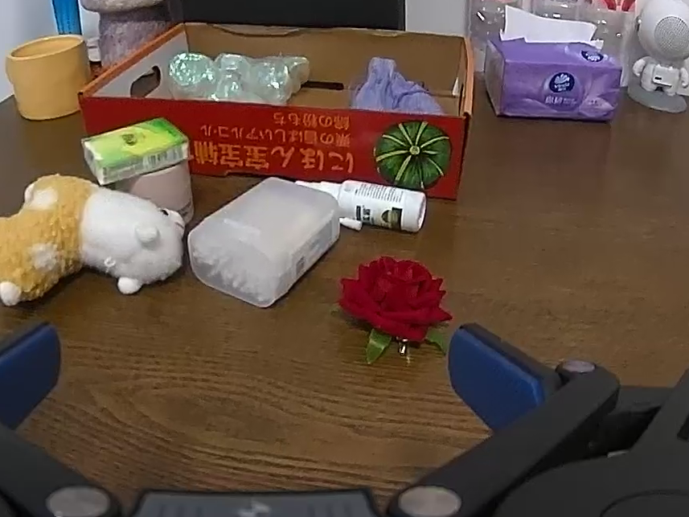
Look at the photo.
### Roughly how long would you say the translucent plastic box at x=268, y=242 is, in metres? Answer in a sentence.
Physically, the translucent plastic box at x=268, y=242 is about 0.094 m in length.

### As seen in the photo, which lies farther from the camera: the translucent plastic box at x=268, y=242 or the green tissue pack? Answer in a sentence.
Between the translucent plastic box at x=268, y=242 and the green tissue pack, the greater distance from the camera belongs to the green tissue pack.

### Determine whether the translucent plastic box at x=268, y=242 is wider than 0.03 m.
yes

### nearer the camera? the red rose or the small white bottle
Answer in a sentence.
When the red rose and the small white bottle are compared by distance to the camera, the closer is the red rose.

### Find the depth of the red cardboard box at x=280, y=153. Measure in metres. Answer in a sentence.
The distance between the camera and the red cardboard box at x=280, y=153 comes out to 0.478 m.

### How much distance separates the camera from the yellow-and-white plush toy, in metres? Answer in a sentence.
The distance from the camera to the yellow-and-white plush toy is 0.375 m.

